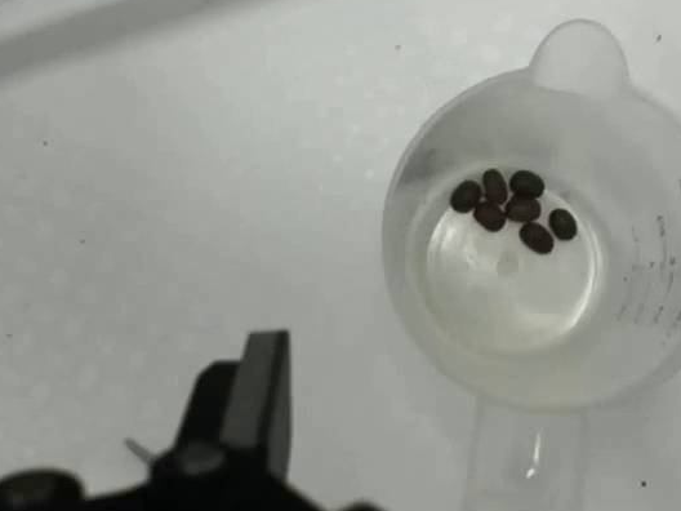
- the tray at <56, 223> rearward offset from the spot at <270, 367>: 6.6 in.
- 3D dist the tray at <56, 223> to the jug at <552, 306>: 6.4 in.
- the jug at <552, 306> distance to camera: 11.7 in.
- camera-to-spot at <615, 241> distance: 11.6 in.
